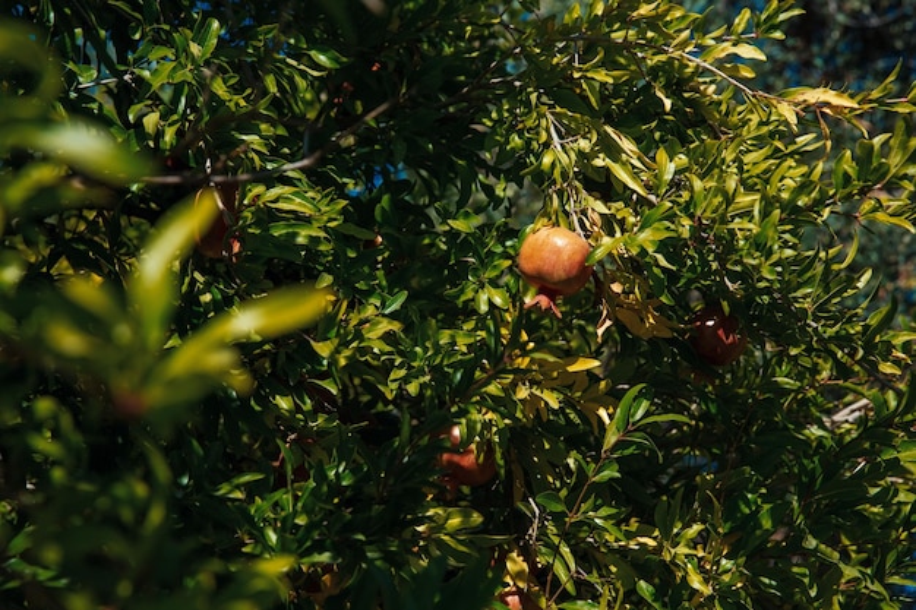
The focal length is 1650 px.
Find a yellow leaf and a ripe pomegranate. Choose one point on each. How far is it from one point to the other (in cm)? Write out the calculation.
Yellow leaf: at (823, 97), depth ~ 178.7 cm
Ripe pomegranate: at (553, 265), depth ~ 166.2 cm
Difference in the image plane ~ 35.1 cm
Depth difference = 178.7 - 166.2 = 12.5 cm
Total distance = sqrt(difference in the image plane**2 + depth difference**2) = sqrt(35.1**2 + 12.5**2) = 37.3 cm
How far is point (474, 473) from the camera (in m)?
1.719
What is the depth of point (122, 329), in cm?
89.0
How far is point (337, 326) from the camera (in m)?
1.623
